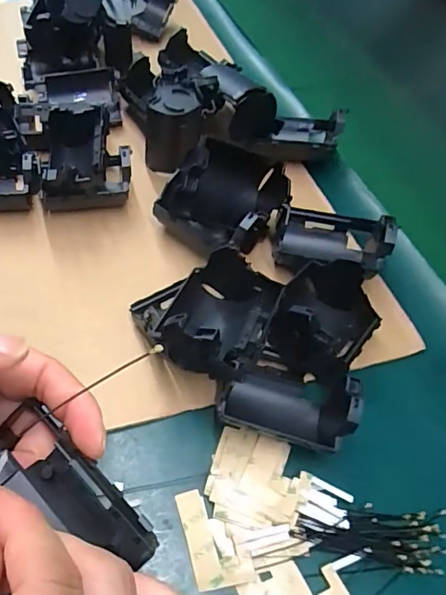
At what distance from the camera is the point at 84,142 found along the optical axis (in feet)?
1.213

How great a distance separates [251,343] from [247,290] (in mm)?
41

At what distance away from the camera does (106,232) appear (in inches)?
13.65

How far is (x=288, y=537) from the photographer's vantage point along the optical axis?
10.10 inches

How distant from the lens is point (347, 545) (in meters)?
0.264

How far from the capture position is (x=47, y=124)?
0.352m

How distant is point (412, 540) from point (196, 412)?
123 millimetres

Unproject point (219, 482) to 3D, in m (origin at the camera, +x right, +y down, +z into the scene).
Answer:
(-0.007, 0.099, 0.263)

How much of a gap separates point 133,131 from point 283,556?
0.339 m

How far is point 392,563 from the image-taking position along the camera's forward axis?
10.46 inches

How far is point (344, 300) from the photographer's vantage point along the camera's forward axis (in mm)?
337

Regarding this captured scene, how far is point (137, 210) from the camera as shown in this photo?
0.366m

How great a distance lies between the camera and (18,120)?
1.149 ft

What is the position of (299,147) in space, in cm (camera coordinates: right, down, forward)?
(5.0, -11.7, 39.3)

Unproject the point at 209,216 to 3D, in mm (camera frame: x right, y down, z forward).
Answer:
(-16, -58, 344)
